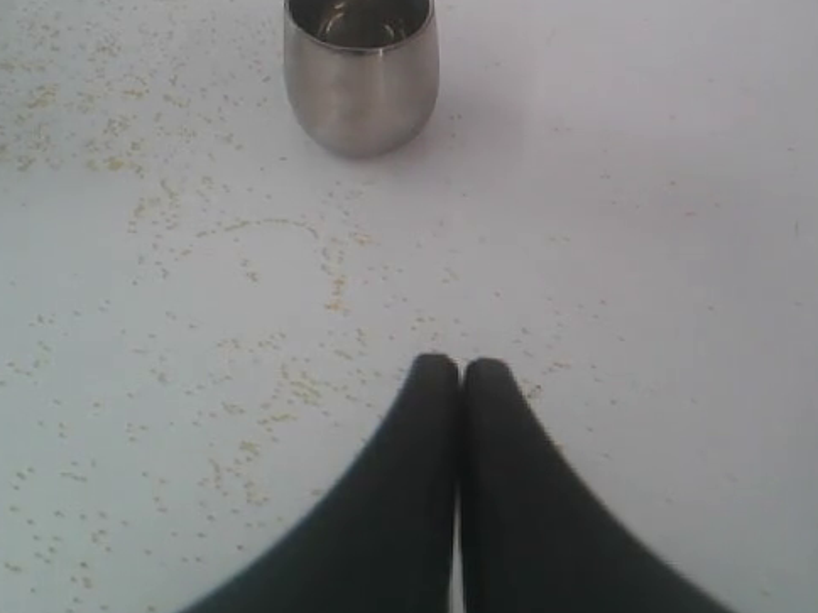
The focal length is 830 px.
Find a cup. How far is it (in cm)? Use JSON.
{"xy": [359, 56], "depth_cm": 35.6}
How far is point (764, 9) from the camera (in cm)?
50.9
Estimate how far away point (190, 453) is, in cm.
31.5
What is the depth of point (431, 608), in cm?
6.3
